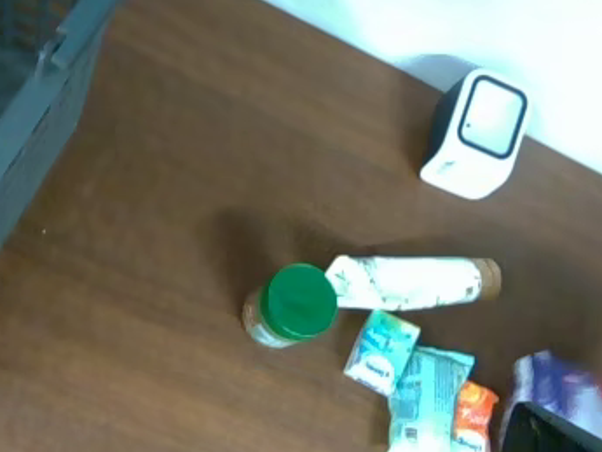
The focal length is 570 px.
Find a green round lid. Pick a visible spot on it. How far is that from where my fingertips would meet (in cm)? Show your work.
Where the fingertips would meet: at (224, 439), depth ≈ 9.5 cm
Green round lid: at (299, 295), depth ≈ 50.4 cm
Ahead = object depth - fingertip depth = 50.4 - 9.5 = 40.9 cm
Right of the fingertips ≈ 6.3 cm
Down from the fingertips ≈ 1.6 cm
Distance = sqrt(ahead^2 + right^2 + down^2) = sqrt(40.9^2 + 6.3^2 + 1.6^2) = 41.4 cm
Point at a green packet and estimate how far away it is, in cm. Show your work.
Location: (388, 335)
Edge pixels: (365, 384), (399, 317)
Size in the image = sqrt((399 - 365)^2 + (384 - 317)^2) = 75 px
Actual size ≈ 7.8 cm
Distance from the camera = focal length * actual size / size in the image = 570 * 7.8 / 75 = 59.3 cm
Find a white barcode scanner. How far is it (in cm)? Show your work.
Location: (480, 121)
Edge pixels: (455, 194), (495, 74)
Size in the image = sqrt((495 - 455)^2 + (194 - 74)^2) = 126 px
Actual size ≈ 14.4 cm
Distance from the camera = focal length * actual size / size in the image = 570 * 14.4 / 126 = 65.1 cm
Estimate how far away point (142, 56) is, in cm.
63.8
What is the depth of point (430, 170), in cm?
66.4
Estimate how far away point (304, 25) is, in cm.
71.6
